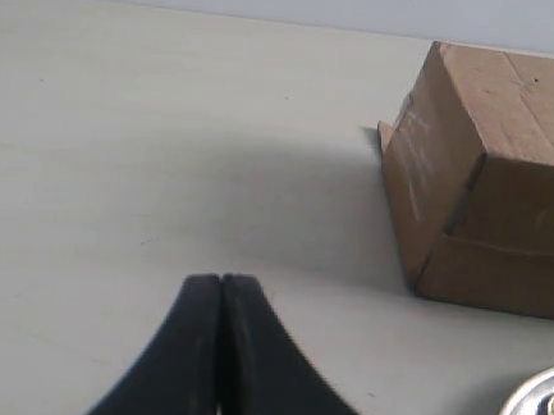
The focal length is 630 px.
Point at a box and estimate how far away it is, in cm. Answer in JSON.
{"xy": [520, 194], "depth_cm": 31.9}
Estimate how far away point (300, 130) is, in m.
0.505
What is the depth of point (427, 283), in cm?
36.1
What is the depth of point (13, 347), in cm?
31.0
